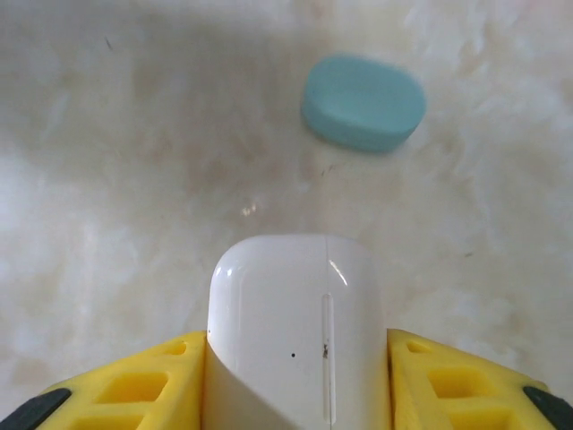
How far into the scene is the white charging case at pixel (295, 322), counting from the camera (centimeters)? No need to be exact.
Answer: 8 centimeters
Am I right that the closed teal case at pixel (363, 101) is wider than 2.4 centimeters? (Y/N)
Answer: Y
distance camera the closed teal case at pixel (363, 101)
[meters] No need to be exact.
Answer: 0.17 meters
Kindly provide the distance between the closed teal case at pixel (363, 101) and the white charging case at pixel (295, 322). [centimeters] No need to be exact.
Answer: 12 centimeters
